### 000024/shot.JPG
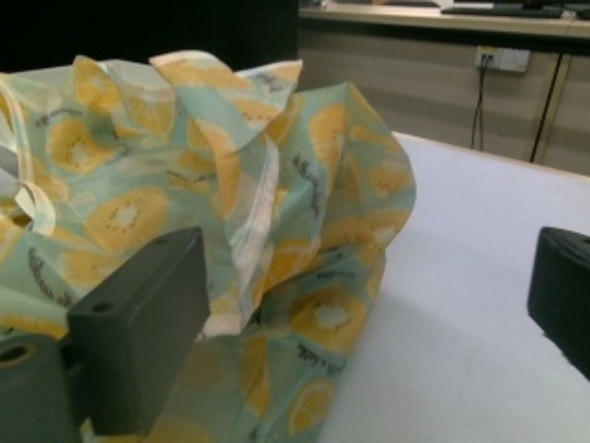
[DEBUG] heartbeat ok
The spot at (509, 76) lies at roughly 4 ft from the camera.
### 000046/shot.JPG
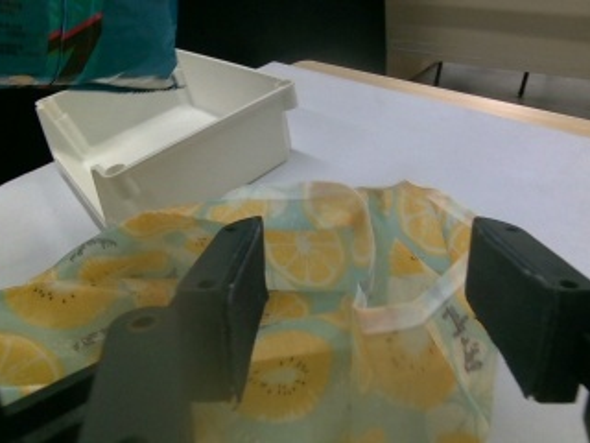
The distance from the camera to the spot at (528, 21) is 4 ft.
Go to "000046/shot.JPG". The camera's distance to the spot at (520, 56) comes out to 4 ft.
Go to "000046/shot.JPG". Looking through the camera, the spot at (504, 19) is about 4 ft away.
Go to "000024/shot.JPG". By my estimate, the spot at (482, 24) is 3 ft from the camera.
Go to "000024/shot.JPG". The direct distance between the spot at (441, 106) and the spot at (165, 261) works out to 5 ft.
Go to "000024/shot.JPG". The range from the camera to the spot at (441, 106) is 5 ft.
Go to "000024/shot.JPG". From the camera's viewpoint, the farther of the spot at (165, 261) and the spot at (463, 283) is the spot at (463, 283).
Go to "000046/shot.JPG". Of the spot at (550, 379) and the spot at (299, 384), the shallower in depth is the spot at (550, 379).
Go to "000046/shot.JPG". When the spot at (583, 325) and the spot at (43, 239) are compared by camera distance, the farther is the spot at (43, 239).
